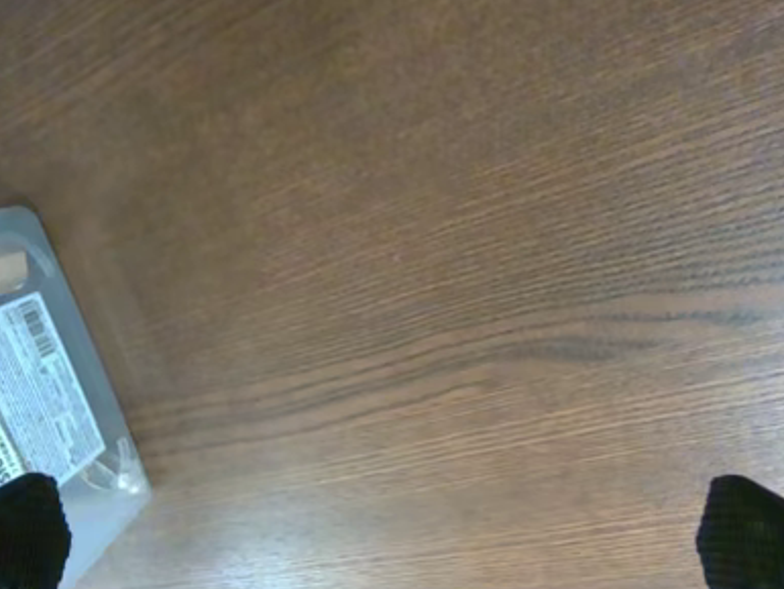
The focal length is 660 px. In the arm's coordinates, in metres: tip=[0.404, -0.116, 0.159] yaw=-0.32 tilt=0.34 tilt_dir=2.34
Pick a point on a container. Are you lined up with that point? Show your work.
Container: at (41, 290)
Going straight down, the gripper lands at: (516, 245)
Error right in the picture ≈ -0.213 m
Error up in the picture ≈ -0.034 m
Picture right, in the arm's axes = (cos(yaw), sin(yaw)) = (cos(-0.32), sin(-0.32)) = (0.949, -0.315)
Picture up, in the arm's axes = (-sin(yaw), cos(yaw)) = (0.315, 0.949)
Move = error right × picture right + error up × picture up = -0.213 × (0.949, -0.315) + (-0.034) × (0.315, 0.949) = (-0.213, 0.035) m
New position = tip + move = (0.404, -0.116) + (-0.213, 0.035) = (0.191, -0.081) m
Distance to move = √((-0.213)² + 0.035²) = 0.216 m
Lined up (within 0.02 m)? 0.216 ≥ 0.02, so no
